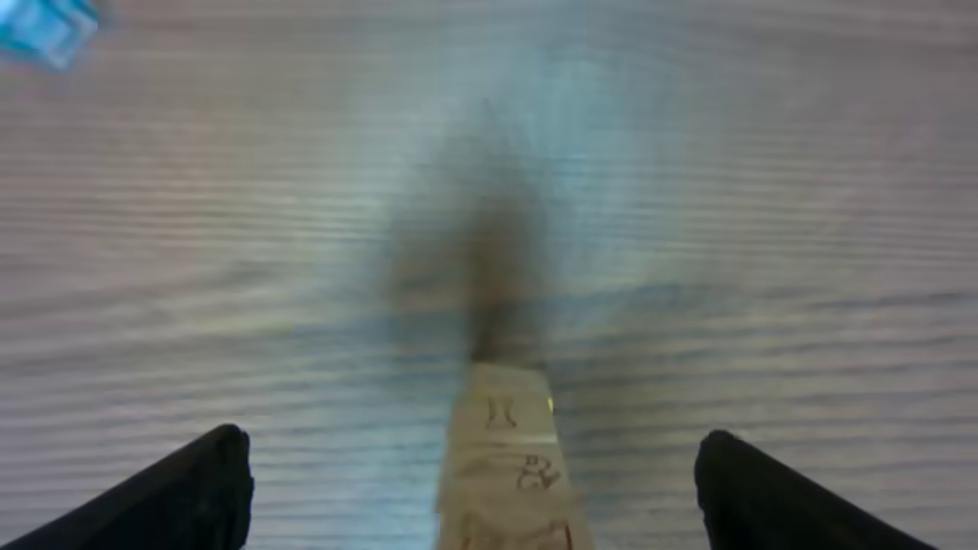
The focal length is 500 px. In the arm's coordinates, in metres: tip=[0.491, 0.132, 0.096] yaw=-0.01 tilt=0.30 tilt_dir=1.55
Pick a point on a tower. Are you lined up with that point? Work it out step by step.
Tower: pixel (505, 474)
Going straight down, the gripper lands at: (484, 332)
Offset right in the image ≈ 0.005 m
Offset up in the image ≈ -0.015 m
Image right, in the arm's axes = (cos(yaw), sin(yaw)) = (cos(-0.01), sin(-0.01)) = (1.000, -0.010)
Image up, in the arm's axes = (-sin(yaw), cos(yaw)) = (0.010, 1.000)
Move = offset right × image right + offset up × image up = 0.005 × (1.000, -0.010) + (-0.015) × (0.010, 1.000) = (0.005, -0.015) m
Goal = tip + move = (0.491, 0.132) + (0.005, -0.015) = (0.496, 0.117) m
Distance to move = √(0.005² + (-0.015)²) = 0.016 m
Lined up (within 0.02 m)? 0.016 < 0.02, so yes
